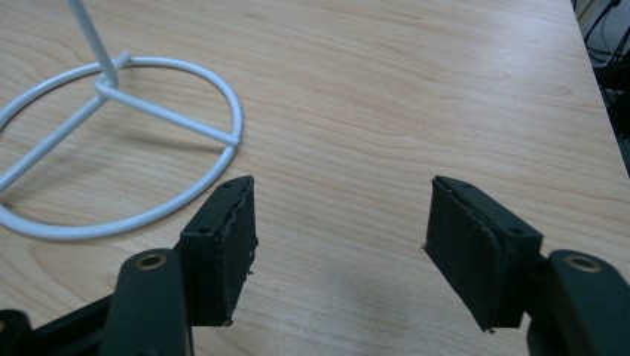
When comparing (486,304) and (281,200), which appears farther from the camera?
(281,200)

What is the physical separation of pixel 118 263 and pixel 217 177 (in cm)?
5.8

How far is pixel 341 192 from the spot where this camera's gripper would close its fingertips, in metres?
0.052

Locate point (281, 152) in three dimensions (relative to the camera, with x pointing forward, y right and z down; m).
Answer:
(0.178, -0.018, -0.014)

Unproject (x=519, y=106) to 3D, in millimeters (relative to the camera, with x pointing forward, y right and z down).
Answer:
(214, 137, -48)

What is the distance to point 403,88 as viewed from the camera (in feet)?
0.718

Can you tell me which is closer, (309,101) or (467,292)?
(467,292)

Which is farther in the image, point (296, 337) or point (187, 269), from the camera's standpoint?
point (296, 337)

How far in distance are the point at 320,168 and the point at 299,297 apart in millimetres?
69

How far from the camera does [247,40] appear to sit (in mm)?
245

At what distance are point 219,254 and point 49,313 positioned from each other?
104 millimetres

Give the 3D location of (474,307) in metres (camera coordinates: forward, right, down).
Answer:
(0.079, 0.039, 0.032)

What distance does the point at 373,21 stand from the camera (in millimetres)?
272

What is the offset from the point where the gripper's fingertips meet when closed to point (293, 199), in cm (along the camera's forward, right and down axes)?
(4.8, -1.9, 0.4)

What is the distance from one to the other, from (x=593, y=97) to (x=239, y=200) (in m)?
0.263

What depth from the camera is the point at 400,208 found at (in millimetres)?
160

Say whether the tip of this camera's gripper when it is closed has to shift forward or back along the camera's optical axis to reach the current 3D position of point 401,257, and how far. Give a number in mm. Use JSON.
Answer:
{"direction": "forward", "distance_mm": 32}

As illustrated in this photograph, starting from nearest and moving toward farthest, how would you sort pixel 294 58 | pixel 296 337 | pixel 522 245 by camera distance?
1. pixel 522 245
2. pixel 296 337
3. pixel 294 58

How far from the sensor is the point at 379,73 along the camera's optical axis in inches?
8.97

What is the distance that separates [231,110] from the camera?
0.644ft

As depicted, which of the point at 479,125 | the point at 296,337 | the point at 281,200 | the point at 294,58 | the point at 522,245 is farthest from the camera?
the point at 294,58

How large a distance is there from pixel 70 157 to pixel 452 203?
7.30 inches

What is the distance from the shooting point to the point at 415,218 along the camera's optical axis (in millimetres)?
157

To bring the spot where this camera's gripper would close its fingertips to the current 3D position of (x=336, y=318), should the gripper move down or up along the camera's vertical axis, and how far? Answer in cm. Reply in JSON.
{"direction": "down", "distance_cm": 4.9}

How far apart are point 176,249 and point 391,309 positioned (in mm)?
95

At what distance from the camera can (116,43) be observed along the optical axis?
0.234m

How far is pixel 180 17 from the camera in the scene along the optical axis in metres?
0.262
